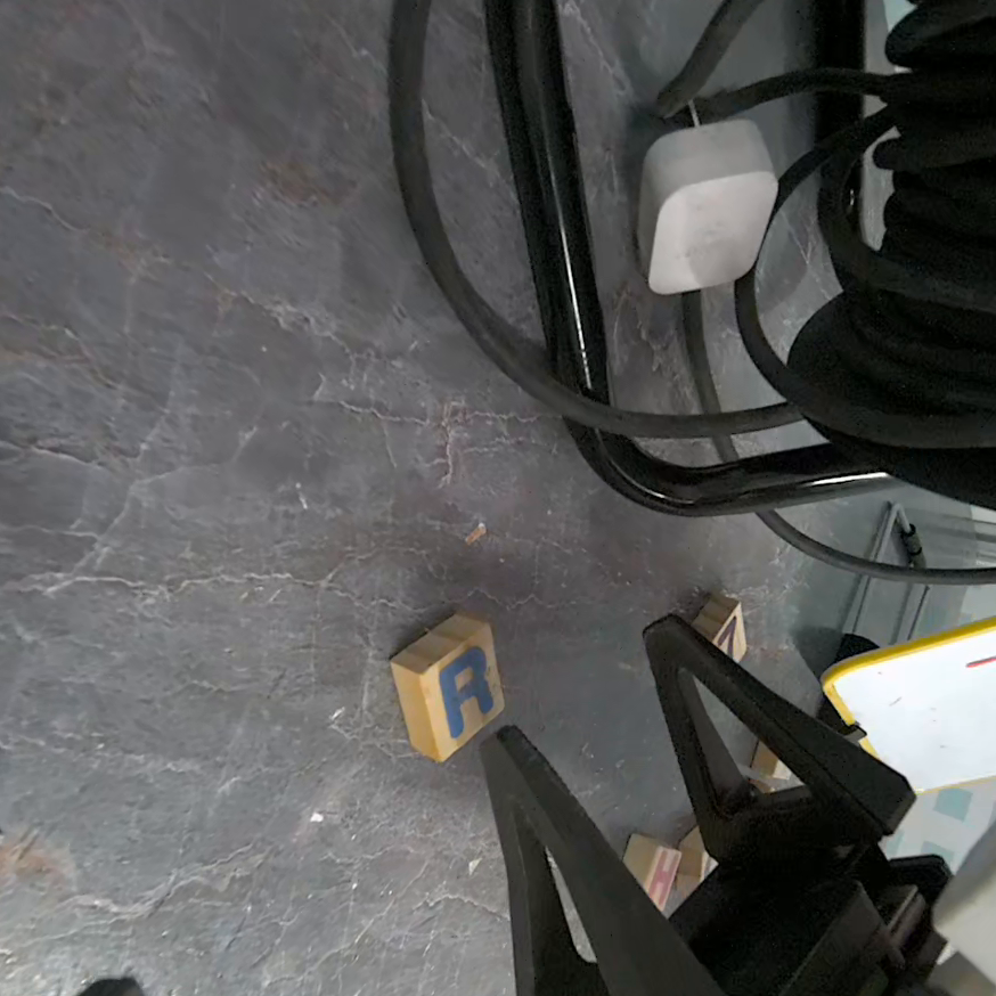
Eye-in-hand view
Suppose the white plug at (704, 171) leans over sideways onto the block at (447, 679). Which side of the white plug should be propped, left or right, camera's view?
left
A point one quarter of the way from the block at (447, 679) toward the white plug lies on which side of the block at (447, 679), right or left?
right
